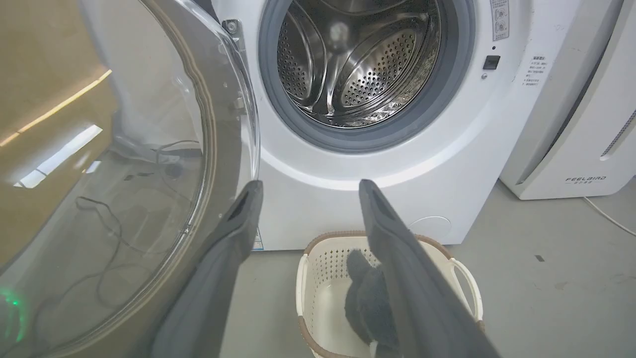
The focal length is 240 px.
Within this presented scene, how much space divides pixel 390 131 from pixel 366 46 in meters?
0.34

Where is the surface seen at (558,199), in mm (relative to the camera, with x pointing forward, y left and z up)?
(801, -844, -94)

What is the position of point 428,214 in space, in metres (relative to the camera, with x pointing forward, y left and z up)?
(0.567, -0.265, -0.099)

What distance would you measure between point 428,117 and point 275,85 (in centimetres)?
28.3

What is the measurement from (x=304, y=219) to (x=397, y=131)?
0.28 meters

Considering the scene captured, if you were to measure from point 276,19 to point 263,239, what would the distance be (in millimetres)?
475

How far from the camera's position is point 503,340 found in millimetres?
475

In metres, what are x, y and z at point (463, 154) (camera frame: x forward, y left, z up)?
(0.469, -0.290, 0.035)

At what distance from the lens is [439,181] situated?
0.51 metres

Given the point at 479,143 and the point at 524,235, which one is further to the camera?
the point at 524,235

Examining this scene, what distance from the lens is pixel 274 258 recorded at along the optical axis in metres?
0.66

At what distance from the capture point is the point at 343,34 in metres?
0.65

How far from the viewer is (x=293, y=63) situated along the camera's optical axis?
72.5 centimetres

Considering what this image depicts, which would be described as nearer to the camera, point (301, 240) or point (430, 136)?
point (430, 136)

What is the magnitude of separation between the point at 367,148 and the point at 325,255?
252mm

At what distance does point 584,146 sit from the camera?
648 mm

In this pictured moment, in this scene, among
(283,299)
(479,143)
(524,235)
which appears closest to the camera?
(479,143)

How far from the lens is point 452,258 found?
46.5cm

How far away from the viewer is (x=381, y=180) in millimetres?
517

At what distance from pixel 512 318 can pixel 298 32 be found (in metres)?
0.85

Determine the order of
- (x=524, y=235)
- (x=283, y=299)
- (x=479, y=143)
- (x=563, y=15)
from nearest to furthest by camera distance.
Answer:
(x=563, y=15) < (x=479, y=143) < (x=283, y=299) < (x=524, y=235)

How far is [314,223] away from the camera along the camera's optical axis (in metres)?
0.57

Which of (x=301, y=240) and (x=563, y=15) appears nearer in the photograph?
(x=563, y=15)
